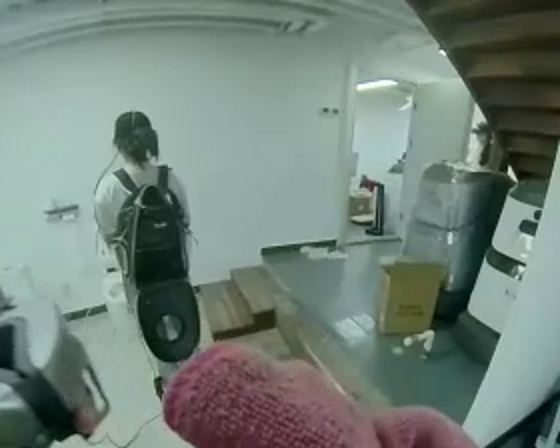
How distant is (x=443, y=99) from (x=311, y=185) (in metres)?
1.823

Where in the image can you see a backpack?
[143, 233]

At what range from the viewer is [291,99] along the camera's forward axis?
126.63 inches

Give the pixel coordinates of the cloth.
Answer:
(317,431)

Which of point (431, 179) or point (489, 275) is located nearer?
point (489, 275)

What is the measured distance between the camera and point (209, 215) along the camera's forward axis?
3.189 metres

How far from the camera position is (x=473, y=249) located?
184.3cm

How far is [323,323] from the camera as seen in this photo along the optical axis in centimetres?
209.1

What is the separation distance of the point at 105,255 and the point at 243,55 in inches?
85.82

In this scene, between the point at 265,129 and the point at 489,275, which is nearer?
the point at 489,275

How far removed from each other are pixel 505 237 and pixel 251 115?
2.538 m

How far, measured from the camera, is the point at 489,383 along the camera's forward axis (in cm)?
76.1

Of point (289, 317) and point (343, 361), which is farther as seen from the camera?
point (289, 317)

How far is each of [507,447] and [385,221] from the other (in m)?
3.486

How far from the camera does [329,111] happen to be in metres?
3.373

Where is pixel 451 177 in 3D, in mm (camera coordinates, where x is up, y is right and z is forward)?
(373, 1111, 1880)

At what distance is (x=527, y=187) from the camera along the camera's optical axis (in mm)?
1308

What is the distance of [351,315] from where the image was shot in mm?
2155

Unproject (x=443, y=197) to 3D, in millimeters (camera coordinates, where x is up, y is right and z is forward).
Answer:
(237, 1084, 1922)
